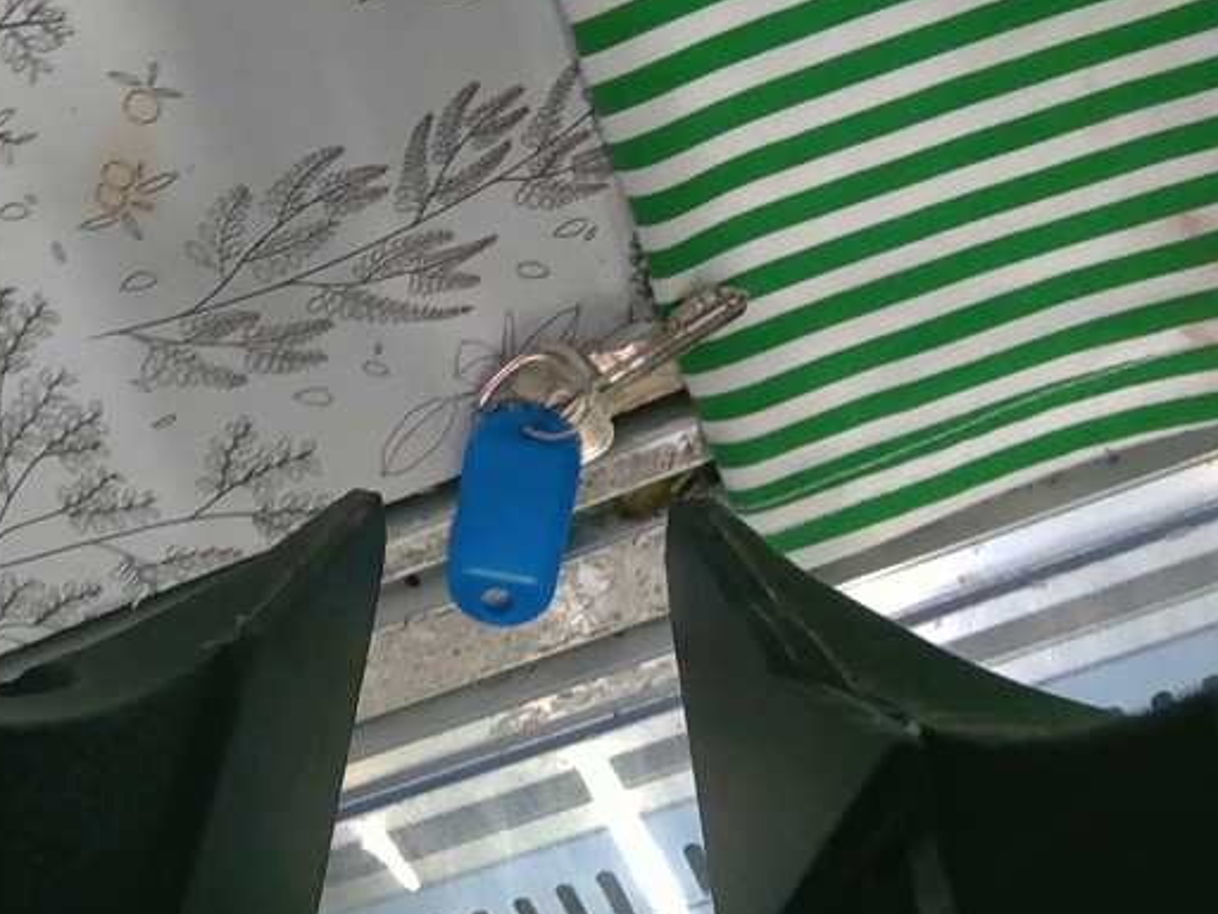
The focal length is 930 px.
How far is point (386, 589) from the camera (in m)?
0.192
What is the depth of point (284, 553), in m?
0.114
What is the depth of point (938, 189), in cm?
15.5
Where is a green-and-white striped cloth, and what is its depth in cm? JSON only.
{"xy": [947, 84], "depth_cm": 14.9}
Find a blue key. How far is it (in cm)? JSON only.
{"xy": [519, 481], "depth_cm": 17.3}
